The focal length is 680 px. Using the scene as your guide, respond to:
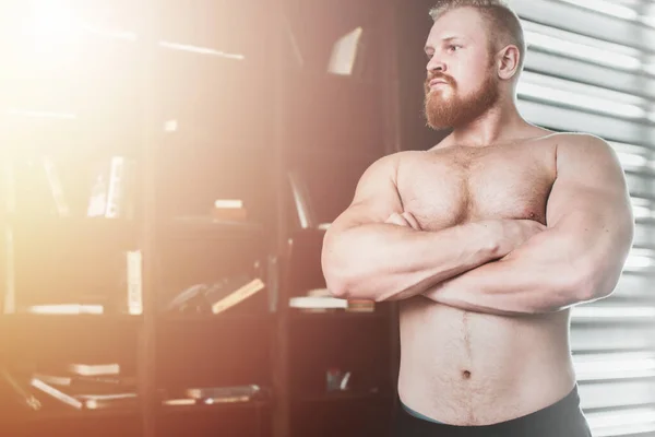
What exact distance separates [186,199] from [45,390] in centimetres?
91

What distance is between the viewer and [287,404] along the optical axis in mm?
2537

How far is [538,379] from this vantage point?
1583mm

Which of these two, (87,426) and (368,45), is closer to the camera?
(87,426)

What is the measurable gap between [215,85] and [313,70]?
426mm

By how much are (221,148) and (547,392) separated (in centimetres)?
153

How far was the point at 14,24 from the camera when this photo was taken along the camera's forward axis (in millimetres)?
2303

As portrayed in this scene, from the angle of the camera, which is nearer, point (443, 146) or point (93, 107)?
point (443, 146)

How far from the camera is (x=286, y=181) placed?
2.64m

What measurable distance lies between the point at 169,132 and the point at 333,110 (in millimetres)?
744

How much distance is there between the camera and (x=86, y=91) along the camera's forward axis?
246cm

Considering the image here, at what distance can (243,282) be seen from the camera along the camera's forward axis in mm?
2537

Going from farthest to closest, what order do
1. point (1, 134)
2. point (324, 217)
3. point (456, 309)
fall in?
point (324, 217) > point (1, 134) > point (456, 309)

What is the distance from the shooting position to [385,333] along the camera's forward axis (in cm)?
287

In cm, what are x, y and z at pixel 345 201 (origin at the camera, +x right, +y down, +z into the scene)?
(8, -7, 293)

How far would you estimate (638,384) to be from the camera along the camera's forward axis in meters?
3.19

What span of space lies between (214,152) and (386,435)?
1.34 meters

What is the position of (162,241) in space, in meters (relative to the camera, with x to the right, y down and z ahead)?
(-0.61, 0.09, 2.51)

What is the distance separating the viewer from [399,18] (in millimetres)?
2959

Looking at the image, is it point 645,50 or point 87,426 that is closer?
point 87,426

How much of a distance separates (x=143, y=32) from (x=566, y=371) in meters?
1.81

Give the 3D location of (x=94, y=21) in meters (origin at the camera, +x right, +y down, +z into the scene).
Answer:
(-0.85, -0.72, 2.48)

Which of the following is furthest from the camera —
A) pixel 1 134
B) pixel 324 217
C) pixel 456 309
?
pixel 324 217
